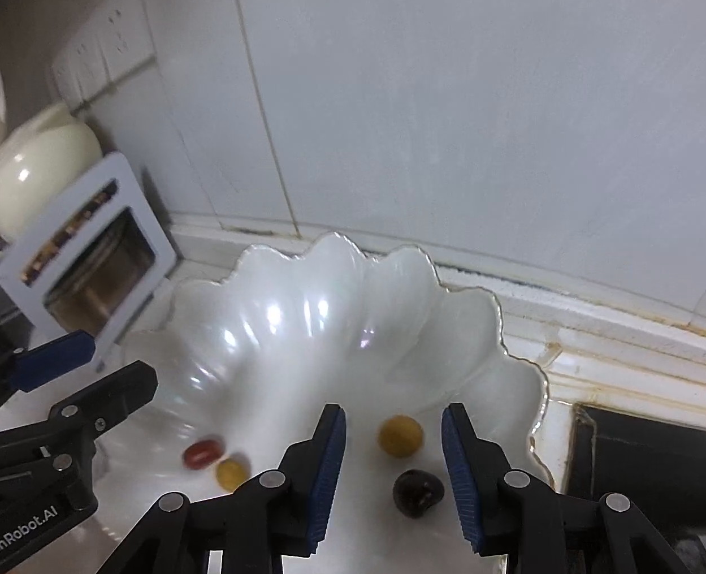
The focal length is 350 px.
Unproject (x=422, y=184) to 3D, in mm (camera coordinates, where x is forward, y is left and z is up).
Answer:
(221, -45, 69)

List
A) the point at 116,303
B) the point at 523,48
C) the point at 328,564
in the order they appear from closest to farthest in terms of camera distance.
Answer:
the point at 523,48 < the point at 328,564 < the point at 116,303

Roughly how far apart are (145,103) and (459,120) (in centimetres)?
29.3

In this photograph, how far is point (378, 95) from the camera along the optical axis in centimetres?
18.7

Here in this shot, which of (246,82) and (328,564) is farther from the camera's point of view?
(246,82)

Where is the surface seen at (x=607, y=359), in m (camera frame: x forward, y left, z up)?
(0.218, -0.200, -0.054)

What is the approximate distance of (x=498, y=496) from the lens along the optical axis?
0.065 meters

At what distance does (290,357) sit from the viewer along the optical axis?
0.863 feet

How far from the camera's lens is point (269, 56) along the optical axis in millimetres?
192

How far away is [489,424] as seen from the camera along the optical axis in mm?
180

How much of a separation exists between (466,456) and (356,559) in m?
0.139

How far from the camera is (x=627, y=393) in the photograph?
19.6 centimetres

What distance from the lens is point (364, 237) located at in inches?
10.95

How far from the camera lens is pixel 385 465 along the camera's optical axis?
19.7 centimetres

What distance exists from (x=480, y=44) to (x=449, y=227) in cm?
12.9

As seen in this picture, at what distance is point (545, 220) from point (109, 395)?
247 mm

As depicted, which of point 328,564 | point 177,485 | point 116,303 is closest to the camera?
point 328,564

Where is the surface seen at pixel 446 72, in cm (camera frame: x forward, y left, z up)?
(16.0, -4.7, 11.8)

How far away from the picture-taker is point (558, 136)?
0.154 m

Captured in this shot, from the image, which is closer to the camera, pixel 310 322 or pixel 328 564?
pixel 328 564

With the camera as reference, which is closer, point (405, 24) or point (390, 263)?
point (405, 24)

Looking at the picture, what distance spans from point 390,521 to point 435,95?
248mm

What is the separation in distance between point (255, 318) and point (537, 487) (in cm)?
23.5
